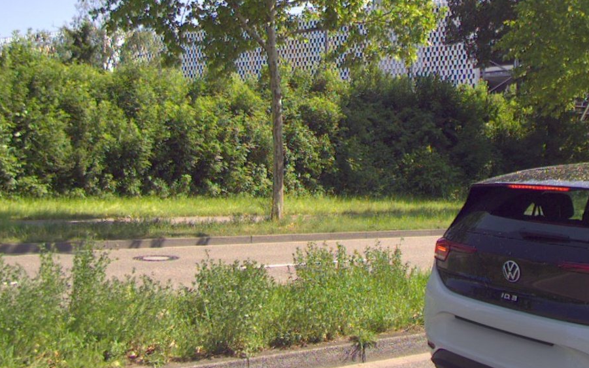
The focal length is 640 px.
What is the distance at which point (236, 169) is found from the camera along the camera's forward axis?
87.8 feet

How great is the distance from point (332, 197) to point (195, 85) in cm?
817

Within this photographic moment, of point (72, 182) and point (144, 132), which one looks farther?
point (144, 132)

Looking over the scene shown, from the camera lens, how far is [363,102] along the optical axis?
3742 centimetres

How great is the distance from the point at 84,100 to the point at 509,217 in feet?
83.3

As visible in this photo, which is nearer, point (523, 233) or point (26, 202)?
point (523, 233)

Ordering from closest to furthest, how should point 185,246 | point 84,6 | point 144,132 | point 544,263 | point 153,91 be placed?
point 544,263 → point 185,246 → point 84,6 → point 144,132 → point 153,91

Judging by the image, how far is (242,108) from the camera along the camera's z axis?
2980 cm

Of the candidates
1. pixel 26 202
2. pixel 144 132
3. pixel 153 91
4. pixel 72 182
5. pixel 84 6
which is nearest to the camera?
pixel 84 6

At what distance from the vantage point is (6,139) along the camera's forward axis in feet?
80.5

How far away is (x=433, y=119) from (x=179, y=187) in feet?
67.3

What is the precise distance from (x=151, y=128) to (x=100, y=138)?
2.80 m

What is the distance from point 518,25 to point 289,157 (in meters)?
11.5

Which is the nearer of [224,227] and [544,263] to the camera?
[544,263]

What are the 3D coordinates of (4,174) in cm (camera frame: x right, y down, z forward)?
(-1035, -32, 2274)

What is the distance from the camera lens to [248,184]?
88.1ft

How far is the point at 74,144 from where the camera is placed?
79.9ft

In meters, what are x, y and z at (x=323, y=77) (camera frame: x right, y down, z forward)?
(1.70, -6.06, 37.84)

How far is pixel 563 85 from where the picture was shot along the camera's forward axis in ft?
71.6

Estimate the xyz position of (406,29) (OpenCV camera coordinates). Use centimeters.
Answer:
(300, -400, 1724)

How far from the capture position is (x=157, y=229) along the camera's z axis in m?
12.8

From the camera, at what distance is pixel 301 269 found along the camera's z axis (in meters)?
6.15

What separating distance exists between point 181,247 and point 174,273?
261 cm
